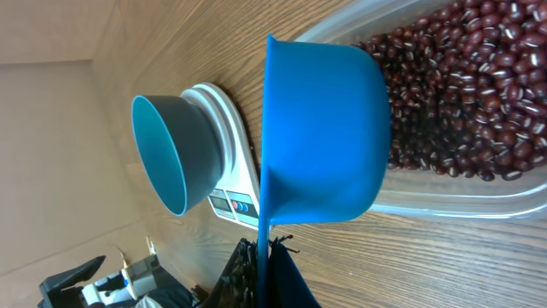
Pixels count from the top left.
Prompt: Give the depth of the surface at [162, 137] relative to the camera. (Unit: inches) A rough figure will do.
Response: I'd say 18 in.

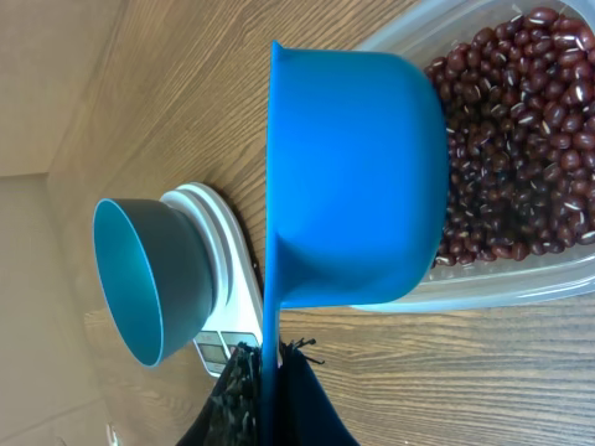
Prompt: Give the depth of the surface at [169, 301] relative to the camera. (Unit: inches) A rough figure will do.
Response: I'd say 13 in.

